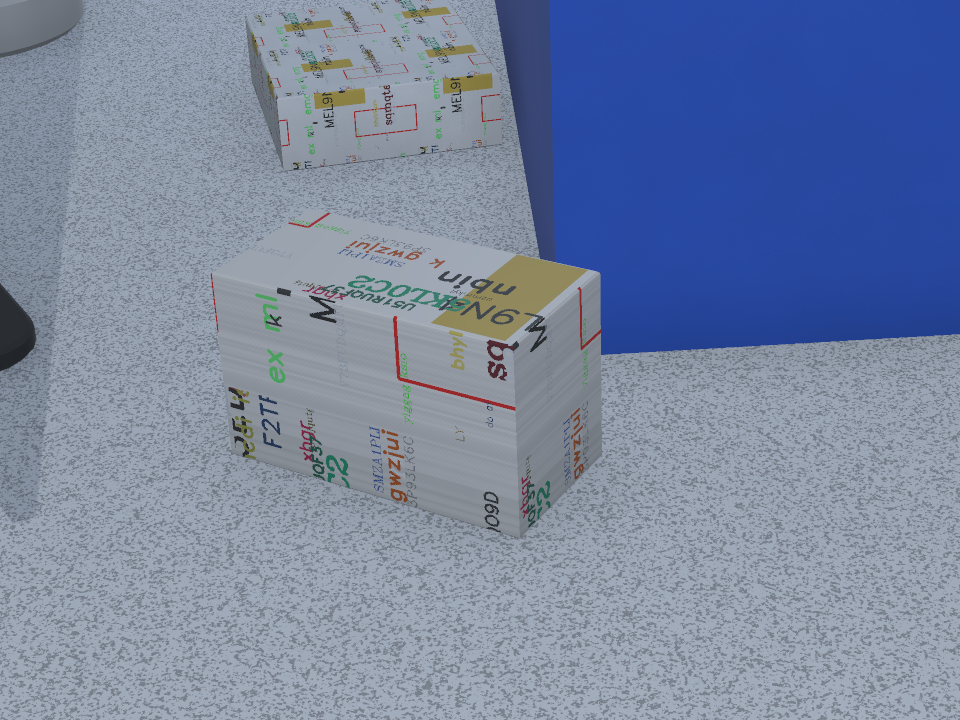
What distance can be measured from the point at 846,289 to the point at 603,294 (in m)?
0.10

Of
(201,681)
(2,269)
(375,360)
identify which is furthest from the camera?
(2,269)

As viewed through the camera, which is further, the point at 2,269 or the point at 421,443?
the point at 2,269

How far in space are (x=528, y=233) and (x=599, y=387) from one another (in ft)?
0.66

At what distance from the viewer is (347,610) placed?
63.0 centimetres

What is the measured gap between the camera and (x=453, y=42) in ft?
3.27

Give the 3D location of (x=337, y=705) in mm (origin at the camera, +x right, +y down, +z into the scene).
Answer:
(-44, 106, 587)

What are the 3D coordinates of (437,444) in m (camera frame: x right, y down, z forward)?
(-0.015, 0.029, 0.662)

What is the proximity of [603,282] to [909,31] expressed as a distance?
5.95 inches

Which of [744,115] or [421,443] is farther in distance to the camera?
[744,115]

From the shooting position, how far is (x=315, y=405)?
0.68 metres

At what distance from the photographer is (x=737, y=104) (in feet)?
2.38

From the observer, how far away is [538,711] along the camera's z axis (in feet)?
1.90

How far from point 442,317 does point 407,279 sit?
0.03 metres

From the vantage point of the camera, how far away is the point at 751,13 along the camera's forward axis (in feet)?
2.33

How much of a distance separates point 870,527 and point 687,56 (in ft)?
0.62

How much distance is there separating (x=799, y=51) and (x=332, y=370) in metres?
0.21

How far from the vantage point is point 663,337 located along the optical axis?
30.44 inches

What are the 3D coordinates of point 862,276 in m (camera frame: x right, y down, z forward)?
(0.153, -0.033, 0.764)

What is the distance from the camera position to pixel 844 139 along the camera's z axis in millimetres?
736

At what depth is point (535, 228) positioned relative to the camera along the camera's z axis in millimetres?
878

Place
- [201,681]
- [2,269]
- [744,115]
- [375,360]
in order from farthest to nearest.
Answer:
[2,269] > [744,115] > [375,360] > [201,681]
